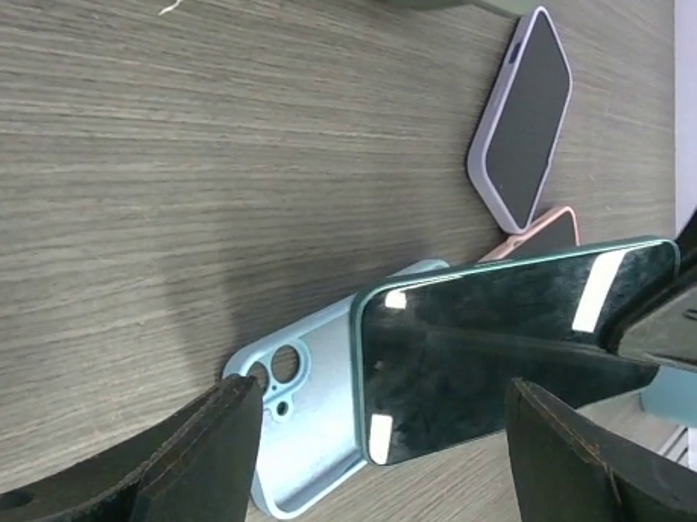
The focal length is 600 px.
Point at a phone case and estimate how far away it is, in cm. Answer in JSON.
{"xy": [310, 455], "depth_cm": 26.5}
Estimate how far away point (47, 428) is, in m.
0.181
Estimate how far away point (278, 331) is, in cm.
25.0
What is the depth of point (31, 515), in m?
0.060
